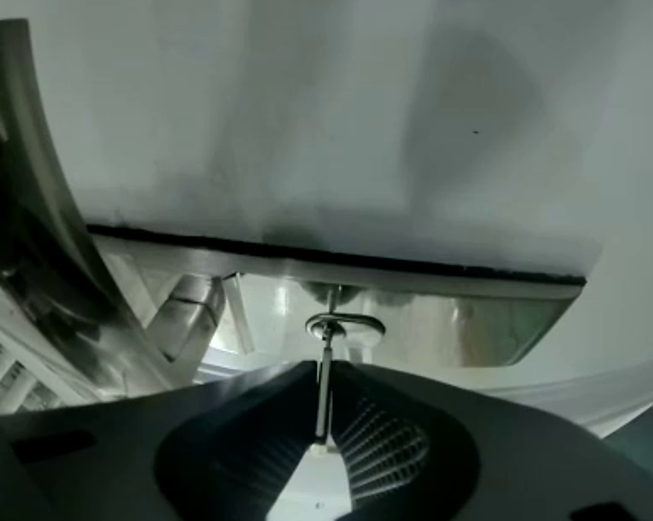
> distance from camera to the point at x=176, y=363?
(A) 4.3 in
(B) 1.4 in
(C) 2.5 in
A
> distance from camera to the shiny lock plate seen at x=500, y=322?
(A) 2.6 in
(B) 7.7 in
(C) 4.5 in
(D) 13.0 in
C
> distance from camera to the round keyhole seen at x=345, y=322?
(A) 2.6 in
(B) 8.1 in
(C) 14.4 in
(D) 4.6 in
D
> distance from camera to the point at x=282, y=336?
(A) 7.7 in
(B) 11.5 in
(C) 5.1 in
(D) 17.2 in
C
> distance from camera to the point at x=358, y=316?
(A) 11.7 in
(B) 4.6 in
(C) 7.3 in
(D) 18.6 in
B
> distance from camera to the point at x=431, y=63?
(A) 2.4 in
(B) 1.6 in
A
